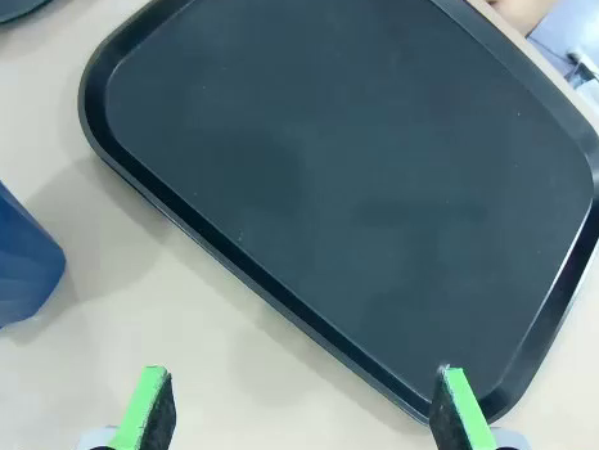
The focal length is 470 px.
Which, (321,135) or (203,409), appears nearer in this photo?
(203,409)

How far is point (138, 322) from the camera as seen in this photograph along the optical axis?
245 mm

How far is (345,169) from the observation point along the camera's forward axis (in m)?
0.281

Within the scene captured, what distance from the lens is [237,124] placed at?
0.273 m

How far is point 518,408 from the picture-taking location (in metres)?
0.284

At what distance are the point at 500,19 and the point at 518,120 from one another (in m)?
0.102

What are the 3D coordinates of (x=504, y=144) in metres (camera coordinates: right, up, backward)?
(0.149, 0.059, -0.312)

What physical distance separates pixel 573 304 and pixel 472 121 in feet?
0.523

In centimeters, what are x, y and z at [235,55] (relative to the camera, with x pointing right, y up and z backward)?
(-4.1, 10.8, -28.1)

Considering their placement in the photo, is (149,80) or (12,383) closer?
(12,383)

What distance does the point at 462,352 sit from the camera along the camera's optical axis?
10.85 inches

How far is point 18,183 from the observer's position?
0.244 m

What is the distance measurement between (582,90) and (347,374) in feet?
5.261

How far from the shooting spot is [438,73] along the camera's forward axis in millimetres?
310

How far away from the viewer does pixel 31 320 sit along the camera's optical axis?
0.232 metres

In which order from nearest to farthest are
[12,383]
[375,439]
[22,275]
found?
[22,275] → [12,383] → [375,439]

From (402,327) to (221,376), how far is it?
111 mm

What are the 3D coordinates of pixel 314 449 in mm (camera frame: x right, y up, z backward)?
(8, -132, -252)

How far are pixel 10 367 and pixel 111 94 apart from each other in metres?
0.174

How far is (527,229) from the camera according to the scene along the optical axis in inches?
11.90

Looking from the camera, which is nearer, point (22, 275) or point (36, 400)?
point (22, 275)

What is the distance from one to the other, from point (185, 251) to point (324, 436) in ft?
0.445

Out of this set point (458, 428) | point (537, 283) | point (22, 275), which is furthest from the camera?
point (537, 283)
